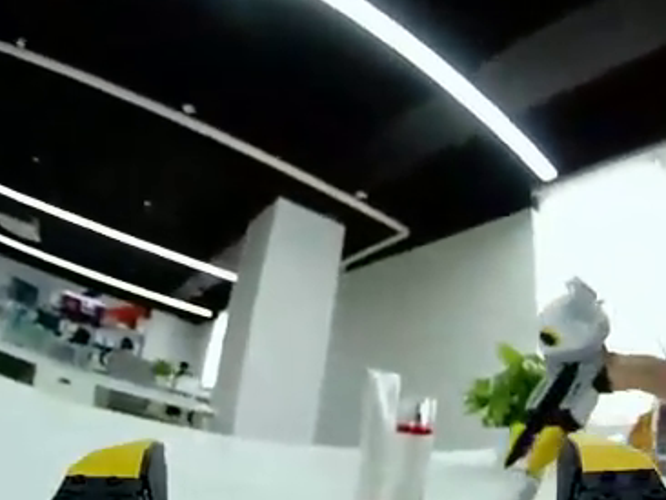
[request] Of the spot at x=324, y=328 and the spot at x=26, y=220, which sits deeper in the scene? Tell me briefly.
[reply] Farther: the spot at x=26, y=220
[request] what's the gap in depth from the spot at x=555, y=230 to the spot at x=73, y=317
Tell me briefly.
[reply] That's about 1.98 meters.
[request] Which is the far one, the spot at x=60, y=293 or the spot at x=461, y=375? Tell me briefly.
[reply] I'd go with the spot at x=60, y=293.
[request] Is the spot at x=139, y=257 less than 10 meters away from where the picture was taken?
[reply] yes
[request] How much is the distance from the spot at x=139, y=257 to the spot at x=461, y=375? Tell me briefly.
[reply] About 4.88 meters.
